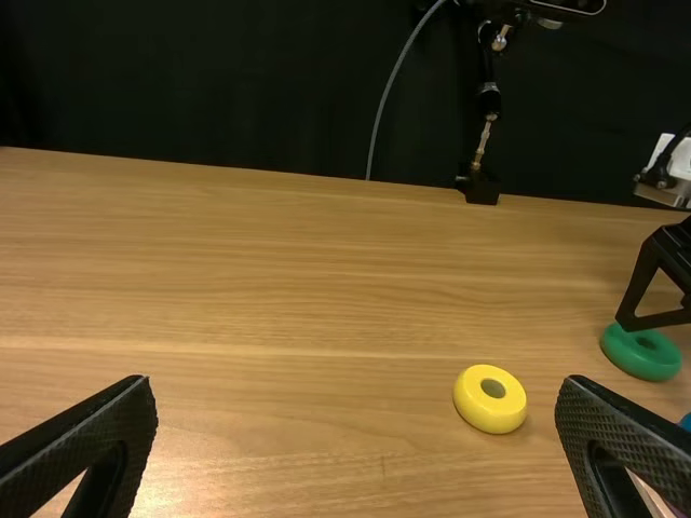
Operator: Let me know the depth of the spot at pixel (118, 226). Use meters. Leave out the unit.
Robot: 0.421
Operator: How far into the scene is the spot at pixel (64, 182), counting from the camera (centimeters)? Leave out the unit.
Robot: 48.2
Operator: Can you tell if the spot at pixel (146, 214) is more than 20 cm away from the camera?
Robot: Yes
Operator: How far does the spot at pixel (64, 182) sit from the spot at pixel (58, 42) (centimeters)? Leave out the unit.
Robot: 21.1
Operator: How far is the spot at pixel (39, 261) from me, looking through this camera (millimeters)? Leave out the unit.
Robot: 357
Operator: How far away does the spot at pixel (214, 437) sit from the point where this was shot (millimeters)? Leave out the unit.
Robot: 244
